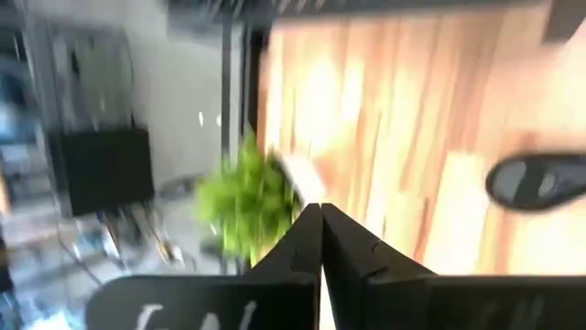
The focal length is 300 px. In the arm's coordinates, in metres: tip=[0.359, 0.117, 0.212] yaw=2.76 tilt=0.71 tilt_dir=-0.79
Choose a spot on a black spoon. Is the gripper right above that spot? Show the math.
Black spoon: pixel (537, 181)
Spot straight below the gripper: (452, 171)
Error right in the image ≈ 0.064 m
Error up in the image ≈ -0.006 m
Image right, in the arm's axes = (cos(yaw), sin(yaw)) = (cos(2.76), sin(2.76)) = (-0.928, 0.372)
Image up, in the arm's axes = (-sin(yaw), cos(yaw)) = (-0.372, -0.928)
Move = error right * image right + error up * image up = 0.064 * (-0.928, 0.372) + (-0.006) * (-0.372, -0.928) = (-0.057, 0.029) m
New position = tip + move = (0.359, 0.117) + (-0.057, 0.029) = (0.302, 0.146) m
Distance to move = sqrt((-0.057)^2 + 0.029^2) = 0.064 m
Lined up (within 0.02 m)? 0.064 >= 0.02, so no
